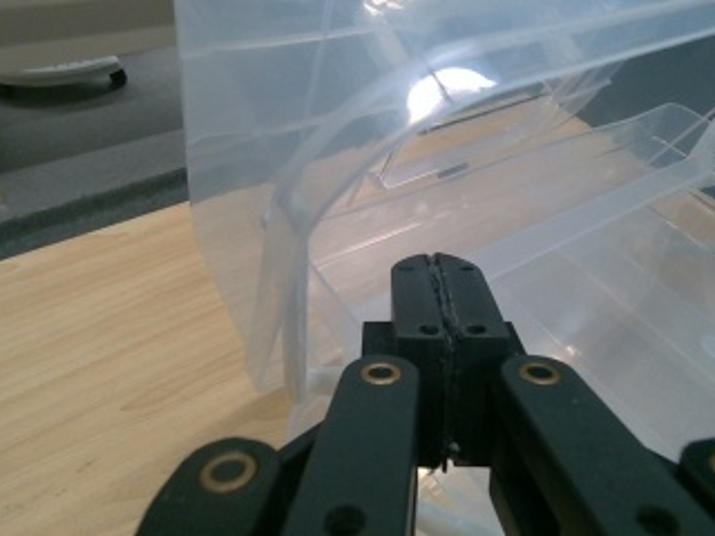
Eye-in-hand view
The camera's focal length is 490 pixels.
Input: Can you tell how far the point at [282, 425] is from the camera? Measure in meters. Reply in plain English.
Output: Around 0.33 metres.
Input: which one closer to camera, the point at [108, 456] or the point at [130, 190]? Reply in plain English.
Output: the point at [108, 456]
Input: Compute the depth of the point at [148, 188] in camera coordinates. Measure in meters. Reply in plain English.
Output: Looks like 1.38 metres.
Input: Looking at this photo, what's the depth of the point at [146, 188]? Measure in meters. Reply in plain English.
Output: 1.37 metres, roughly.
Input: What is the distance between the camera and the point at [170, 135]? Measure in meters. Reply in plain English.
Output: 1.55 metres.
Input: Camera distance of the point at [153, 182]? Measure in meters. Reply in plain English.
Output: Its depth is about 1.40 metres.
